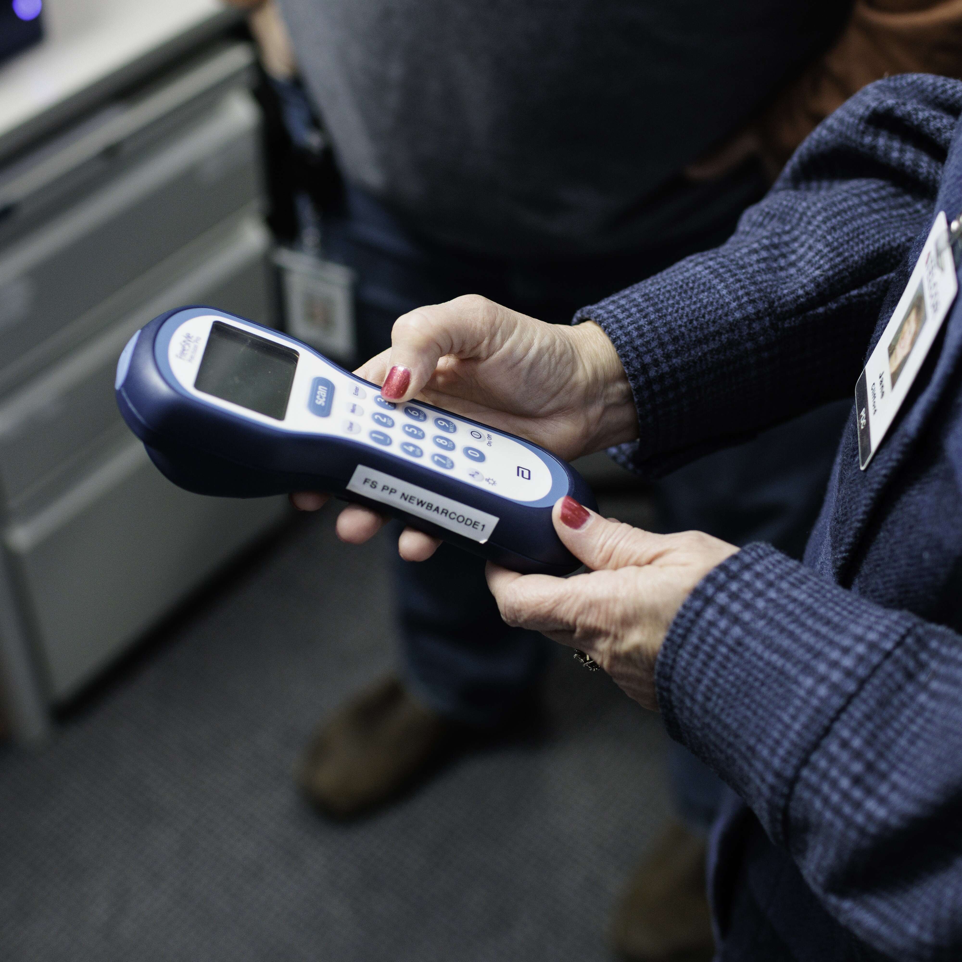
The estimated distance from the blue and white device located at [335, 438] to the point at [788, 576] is 18.3 cm.
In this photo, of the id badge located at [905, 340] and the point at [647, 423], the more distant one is the point at [647, 423].
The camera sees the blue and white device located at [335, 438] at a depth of 63.1 cm.
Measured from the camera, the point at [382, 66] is 77.0 cm away.
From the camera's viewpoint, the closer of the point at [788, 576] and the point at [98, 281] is the point at [788, 576].
